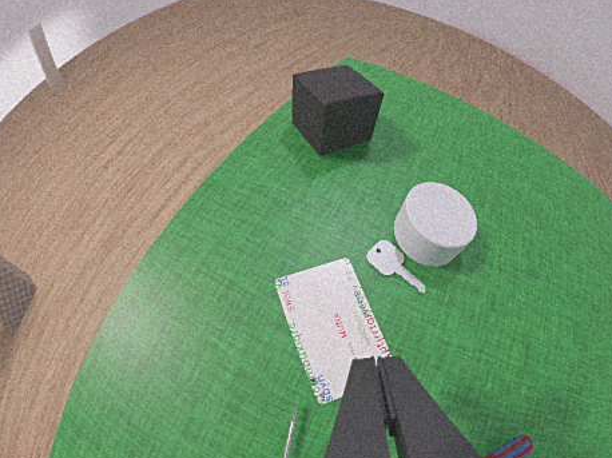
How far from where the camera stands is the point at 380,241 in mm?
200

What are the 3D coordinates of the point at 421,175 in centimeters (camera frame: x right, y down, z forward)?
(10.5, -5.1, 24.1)

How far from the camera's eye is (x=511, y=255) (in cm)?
19.7

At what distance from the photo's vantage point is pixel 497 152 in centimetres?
27.2

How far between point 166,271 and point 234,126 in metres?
1.299

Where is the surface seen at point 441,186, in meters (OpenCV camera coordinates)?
(0.101, -0.034, 0.192)

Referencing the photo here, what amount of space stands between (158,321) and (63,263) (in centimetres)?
125.4

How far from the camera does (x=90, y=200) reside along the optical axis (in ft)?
3.608

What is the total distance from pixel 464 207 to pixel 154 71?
240.9 centimetres

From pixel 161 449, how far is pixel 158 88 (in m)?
2.066

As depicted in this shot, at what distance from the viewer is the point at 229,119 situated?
1366 mm

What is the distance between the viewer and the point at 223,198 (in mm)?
222

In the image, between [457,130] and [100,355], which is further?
[457,130]

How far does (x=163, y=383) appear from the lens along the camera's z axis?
14.7 cm

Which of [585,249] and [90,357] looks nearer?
[90,357]

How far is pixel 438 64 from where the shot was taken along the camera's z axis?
6.353ft

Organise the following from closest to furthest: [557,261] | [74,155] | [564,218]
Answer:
[557,261], [564,218], [74,155]
